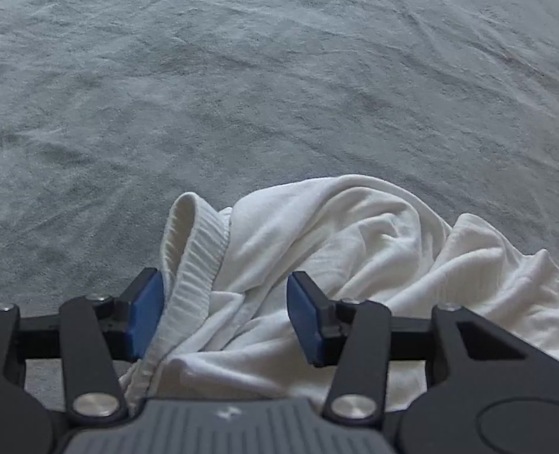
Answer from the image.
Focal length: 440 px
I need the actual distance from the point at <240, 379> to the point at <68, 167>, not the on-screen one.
approximately 172 mm
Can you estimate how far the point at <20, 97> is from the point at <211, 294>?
approximately 215 mm
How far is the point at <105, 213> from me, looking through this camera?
approximately 223 mm
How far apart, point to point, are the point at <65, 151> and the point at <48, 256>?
approximately 70 mm
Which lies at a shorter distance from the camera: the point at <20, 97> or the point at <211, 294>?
the point at <211, 294>
